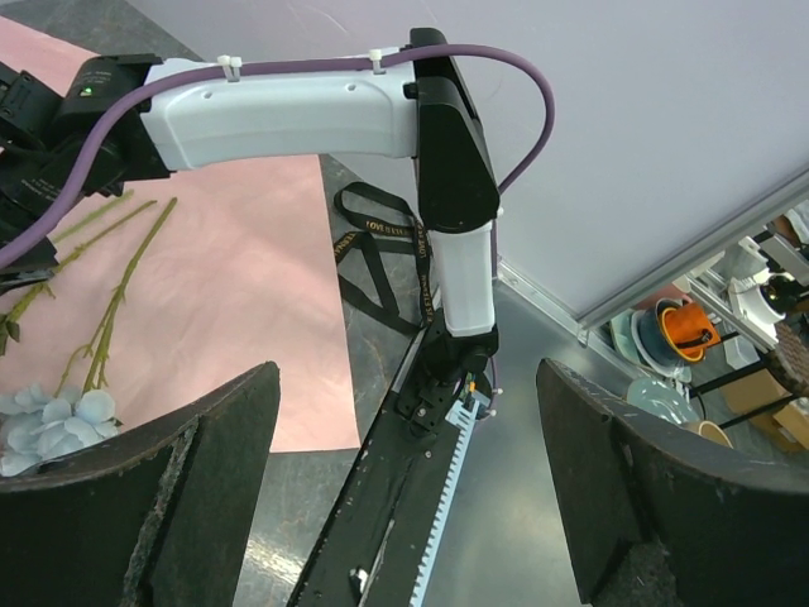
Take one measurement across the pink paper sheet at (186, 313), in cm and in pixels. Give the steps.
Physical span ≈ 34.4 cm
Endpoints: (21, 329), (338, 300)
Span in the image = sqrt((338 - 21)^2 + (329 - 300)^2) = 318 px
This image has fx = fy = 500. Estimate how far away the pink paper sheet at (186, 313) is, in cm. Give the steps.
Depth = focal length * physical span / span in the image = 500 * 34.4 / 318 = 54.1 cm
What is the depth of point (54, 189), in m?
0.332
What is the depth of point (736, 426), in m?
2.444
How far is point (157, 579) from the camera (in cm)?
7.8
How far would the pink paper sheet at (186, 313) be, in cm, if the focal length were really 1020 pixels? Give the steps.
Depth = focal length * physical span / span in the image = 1020 * 34.4 / 318 = 110.3 cm
